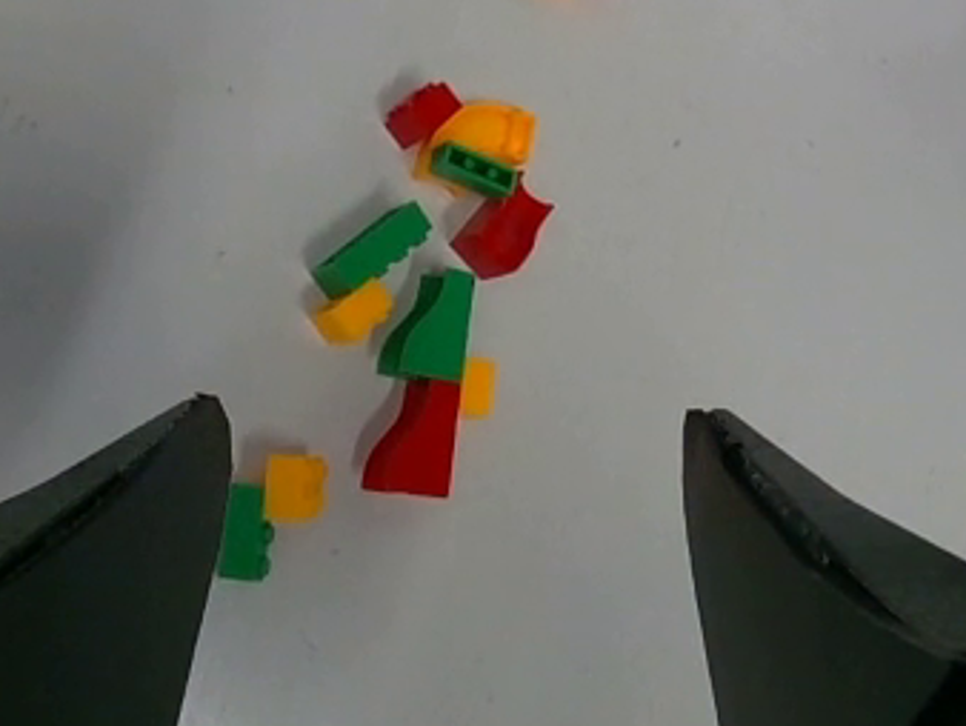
(1) How close are the fingertips to the green lego at (401, 230), distance-wise? Round it.
Solution: ~16 cm
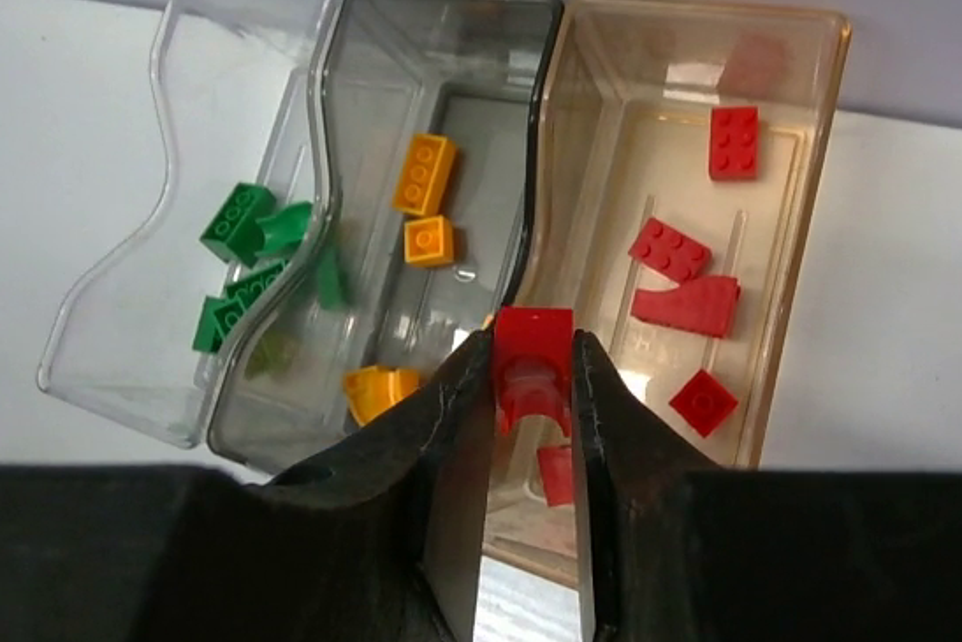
(2) How close are the fingertips to the green lego at (233, 236), distance-wise? Round it.
Solution: ~19 cm
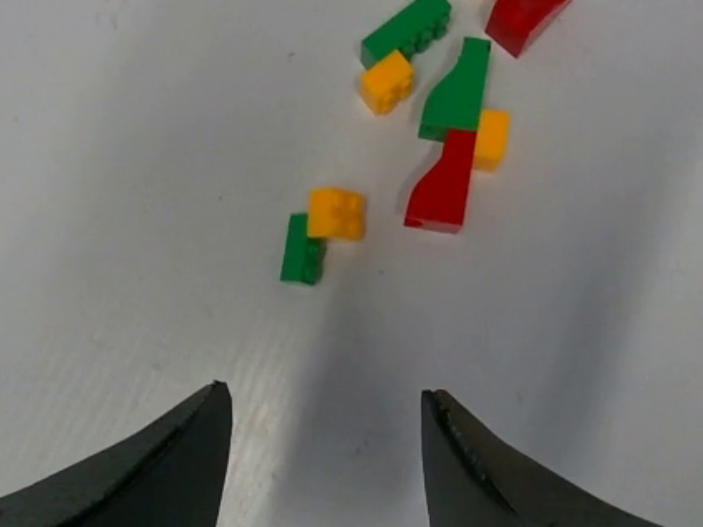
(3) How close are the fingertips to the orange-yellow brick at (335, 209), distance-wise? Round it.
Solution: ~9 cm
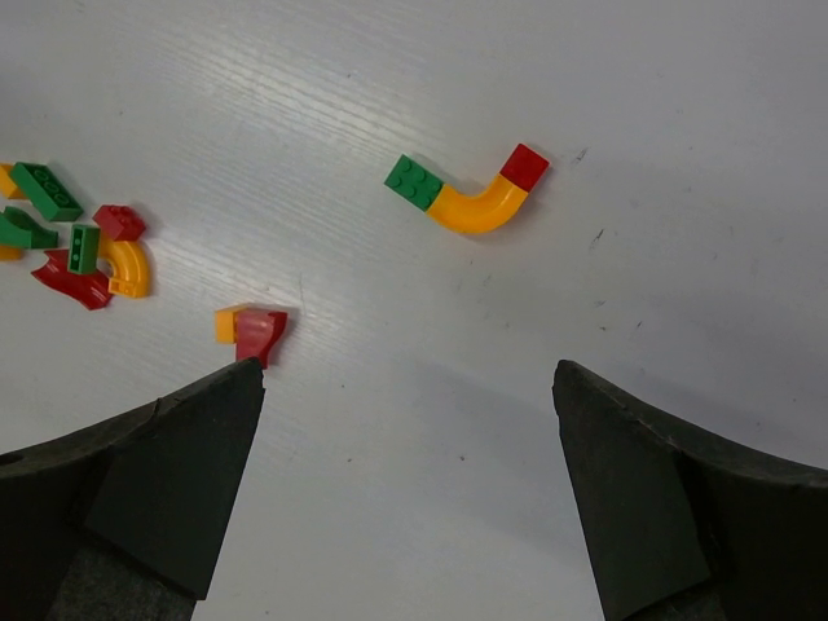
(4) How close are the fingertips to the red lego at (119, 220), distance-wise? Round it.
Solution: ~19 cm
